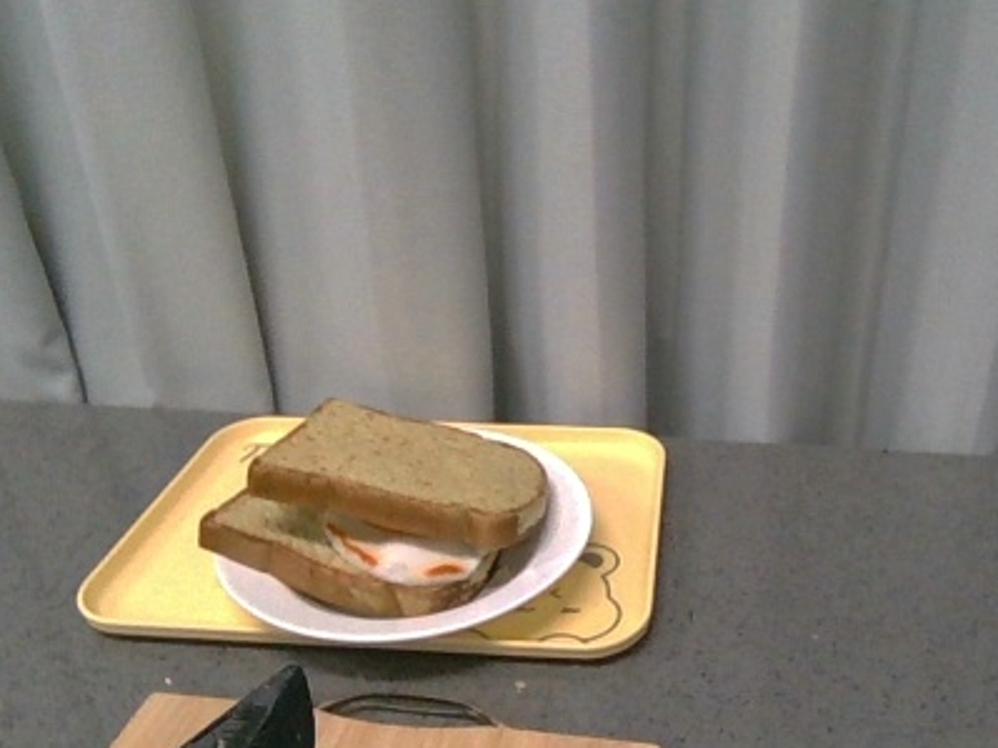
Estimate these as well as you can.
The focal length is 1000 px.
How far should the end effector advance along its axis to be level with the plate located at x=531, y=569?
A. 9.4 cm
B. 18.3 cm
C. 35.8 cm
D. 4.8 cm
C
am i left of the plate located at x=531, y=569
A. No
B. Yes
A
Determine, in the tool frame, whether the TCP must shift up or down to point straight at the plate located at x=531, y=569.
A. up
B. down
B
